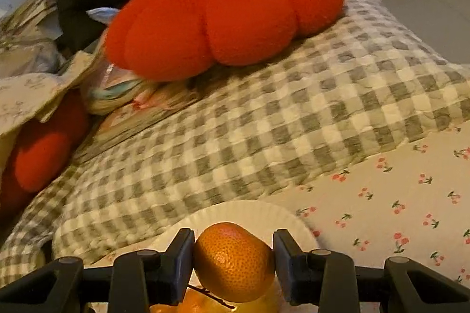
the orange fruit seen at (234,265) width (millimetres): 33
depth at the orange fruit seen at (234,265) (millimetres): 126
